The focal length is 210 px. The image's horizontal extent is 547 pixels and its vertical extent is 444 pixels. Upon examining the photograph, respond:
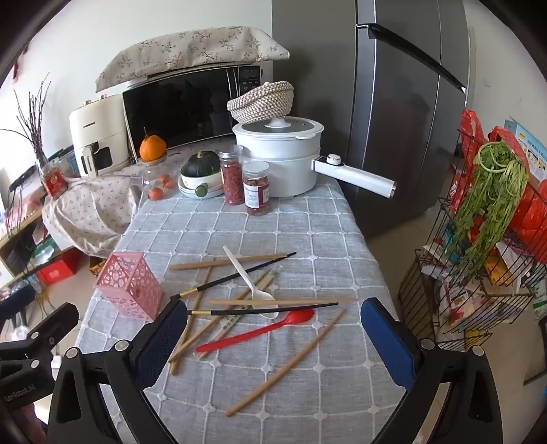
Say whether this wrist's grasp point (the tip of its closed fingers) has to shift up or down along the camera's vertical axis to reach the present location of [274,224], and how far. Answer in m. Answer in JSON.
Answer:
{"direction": "up", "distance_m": 0.072}

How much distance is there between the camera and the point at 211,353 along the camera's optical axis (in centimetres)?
26.4

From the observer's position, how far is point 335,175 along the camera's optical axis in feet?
1.547

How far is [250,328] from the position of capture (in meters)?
0.297

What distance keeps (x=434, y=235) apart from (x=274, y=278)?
1.017m

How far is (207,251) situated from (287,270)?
0.167 m

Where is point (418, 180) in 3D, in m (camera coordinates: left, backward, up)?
(-0.642, -0.758, 0.266)

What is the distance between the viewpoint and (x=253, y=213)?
493 millimetres

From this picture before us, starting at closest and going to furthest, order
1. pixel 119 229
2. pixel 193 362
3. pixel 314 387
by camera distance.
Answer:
pixel 314 387 < pixel 193 362 < pixel 119 229

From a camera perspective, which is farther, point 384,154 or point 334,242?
point 384,154

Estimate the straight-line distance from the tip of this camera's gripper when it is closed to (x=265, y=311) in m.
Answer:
0.190

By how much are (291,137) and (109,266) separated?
431 millimetres

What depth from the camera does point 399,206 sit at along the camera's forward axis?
2.626 feet

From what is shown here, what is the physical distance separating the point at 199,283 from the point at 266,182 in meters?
0.257

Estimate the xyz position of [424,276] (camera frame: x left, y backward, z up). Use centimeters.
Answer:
(-40.8, -46.2, -9.8)

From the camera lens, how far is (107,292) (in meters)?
0.239

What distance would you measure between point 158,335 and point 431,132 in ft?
3.254

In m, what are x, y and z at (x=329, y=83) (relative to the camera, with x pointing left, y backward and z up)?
(-0.174, -0.516, 0.496)

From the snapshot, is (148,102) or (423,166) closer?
(148,102)

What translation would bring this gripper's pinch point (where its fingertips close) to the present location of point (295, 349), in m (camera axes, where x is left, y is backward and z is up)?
(-0.029, -0.141, -0.120)

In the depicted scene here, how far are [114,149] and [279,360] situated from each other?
0.791 m

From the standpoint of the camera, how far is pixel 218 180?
516 millimetres

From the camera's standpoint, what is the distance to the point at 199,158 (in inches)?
20.52

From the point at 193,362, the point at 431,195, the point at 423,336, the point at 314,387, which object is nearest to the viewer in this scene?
the point at 314,387

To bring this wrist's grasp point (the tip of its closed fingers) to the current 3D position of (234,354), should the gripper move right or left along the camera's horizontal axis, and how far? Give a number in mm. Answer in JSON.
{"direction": "left", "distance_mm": 59}

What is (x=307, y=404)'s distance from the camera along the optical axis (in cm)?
20.6

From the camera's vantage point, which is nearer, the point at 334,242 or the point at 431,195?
the point at 334,242
